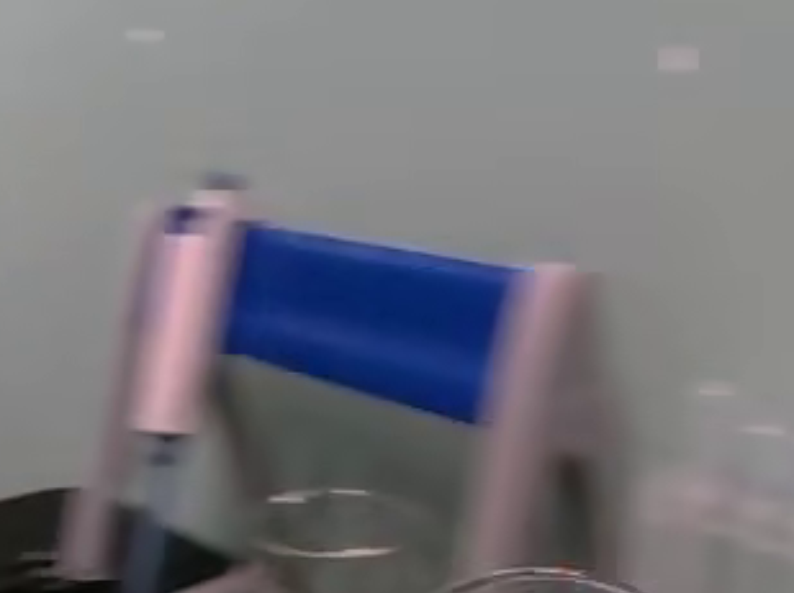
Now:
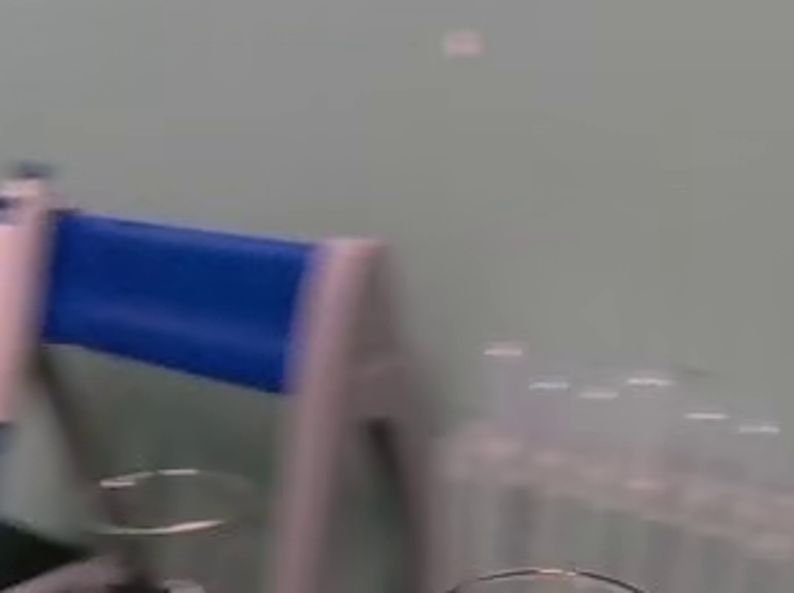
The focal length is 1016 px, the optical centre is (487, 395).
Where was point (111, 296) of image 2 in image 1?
[298, 312]
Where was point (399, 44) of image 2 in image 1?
[609, 59]
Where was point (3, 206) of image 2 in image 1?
[193, 216]
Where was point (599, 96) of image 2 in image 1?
out of view
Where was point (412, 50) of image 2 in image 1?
[622, 65]
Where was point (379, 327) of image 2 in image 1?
[581, 358]
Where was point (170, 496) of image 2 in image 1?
[334, 516]
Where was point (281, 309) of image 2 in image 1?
[479, 333]
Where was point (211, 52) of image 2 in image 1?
[406, 65]
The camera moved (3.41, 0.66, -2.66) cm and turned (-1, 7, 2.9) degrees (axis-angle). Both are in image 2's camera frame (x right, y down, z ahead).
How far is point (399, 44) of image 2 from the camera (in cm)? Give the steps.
In image 1: (609, 59)
Lens distortion: small
Without the rotation = (609, 59) rotated by (1, -7, -2.9) degrees = (467, 39)
Shift in x = 467 - 399 = 68 px
Pixels from centre = 467 - 487 = -20 px
Depth = (focal length * move right - pixels from centre * move ahead) / shift = (1016 * 3.41 - (-20) * (-2.66)) / 68 = (3464.56 - 53.2) / 68 = 3411.36 / 68 = 50.2 cm
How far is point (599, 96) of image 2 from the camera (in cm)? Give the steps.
In image 1: out of view, so can't triangulate
Depth: about 44.7 cm
